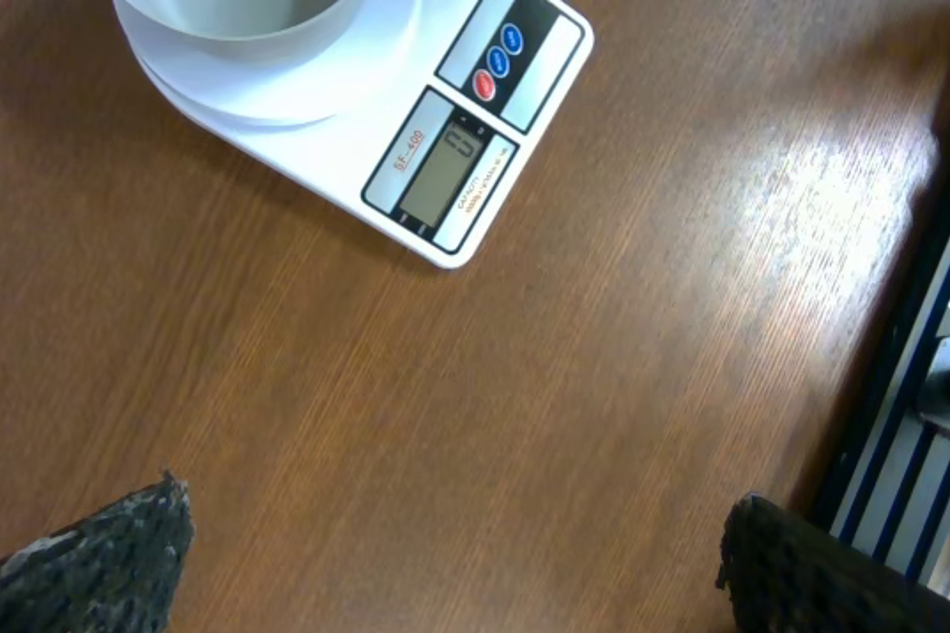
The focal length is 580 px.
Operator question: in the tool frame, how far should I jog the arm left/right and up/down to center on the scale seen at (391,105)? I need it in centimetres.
left 3.6 and up 4.3
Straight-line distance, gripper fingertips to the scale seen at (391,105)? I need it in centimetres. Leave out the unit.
23.5
